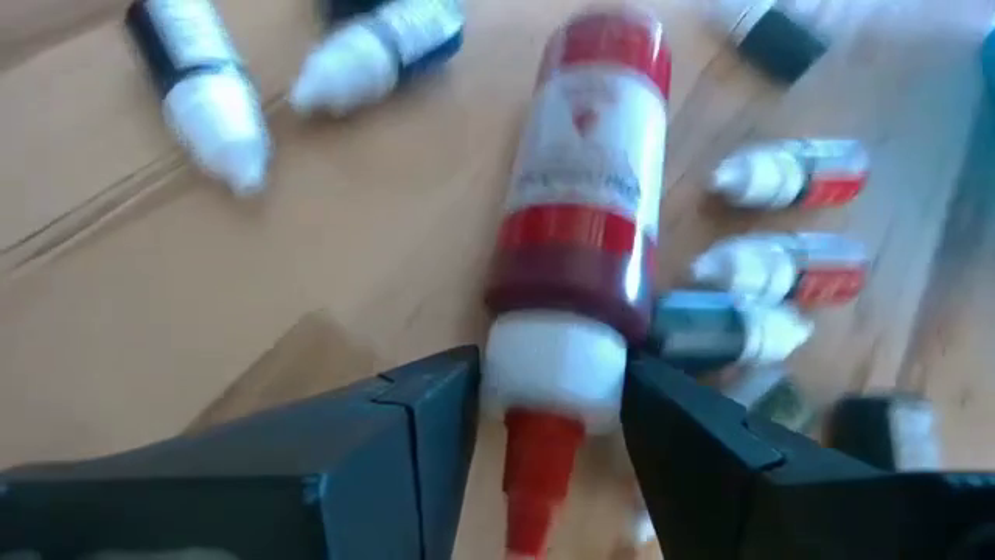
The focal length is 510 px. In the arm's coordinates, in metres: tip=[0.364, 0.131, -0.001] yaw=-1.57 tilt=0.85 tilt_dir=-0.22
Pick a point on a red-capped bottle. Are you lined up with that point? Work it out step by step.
Red-capped bottle: pixel (571, 273)
Going straight down, the gripper lands at: (557, 366)
Gap right in the picture ~ -0.005 m, ignoring height (the point only appears right of the landing spot because of the viewpoint)
Gap up in the picture ~ 0.010 m
Picture right, in the arm's axes = (cos(yaw), sin(yaw)) = (cos(-1.57), sin(-1.57)) = (0.001, -1.000)
Picture up, in the arm's axes = (-sin(yaw), cos(yaw)) = (1.000, 0.001)
Move = gap right * picture right + gap up * picture up = -0.005 * (0.001, -1.000) + 0.010 * (1.000, 0.001) = (0.010, 0.005) m
Target = tip + move = (0.364, 0.131) + (0.010, 0.005) = (0.374, 0.136) m
Distance to move = sqrt(0.010**2 + 0.005**2) = 0.011 m
Lined up (within 0.02 m)? 0.011 < 0.02, so yes
